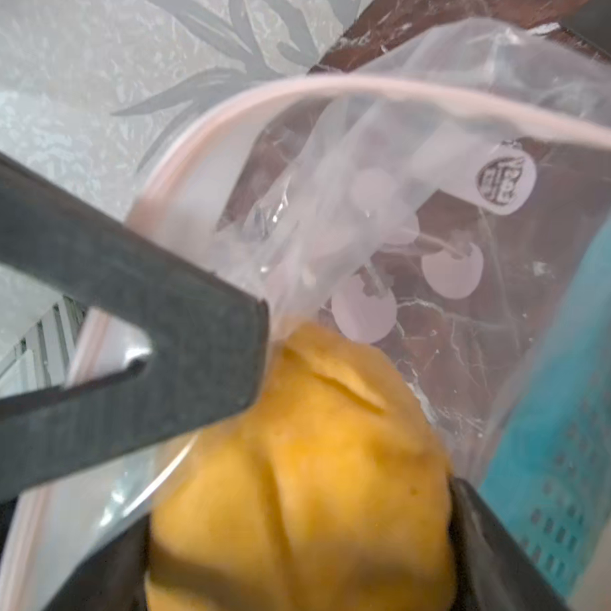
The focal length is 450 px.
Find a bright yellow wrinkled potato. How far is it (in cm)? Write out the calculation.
Pixel: (300, 542)
Opposite edges: (182, 481), (447, 481)
Size in the image = 447 - 182 = 265 px
Real size ~ 4.5 cm
Depth = focal length * real size / size in the image = 450 * 4.5 / 265 = 7.6 cm
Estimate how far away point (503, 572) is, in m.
0.068
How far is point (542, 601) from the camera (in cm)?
6.3
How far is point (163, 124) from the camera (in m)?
0.576
